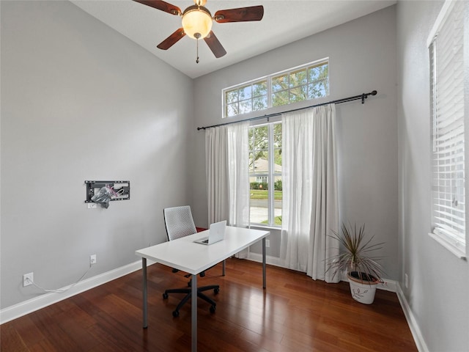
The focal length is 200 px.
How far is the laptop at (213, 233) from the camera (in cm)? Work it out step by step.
Endpoints: (194, 241), (225, 228)
Real size ≈ 34.8 cm
Size in pixels = √((225 − 194)² + (241 − 228)²) = 34 px
Distance from the camera = focal length × real size / size in pixels = 200 × 34.8 / 34 = 204.7 cm
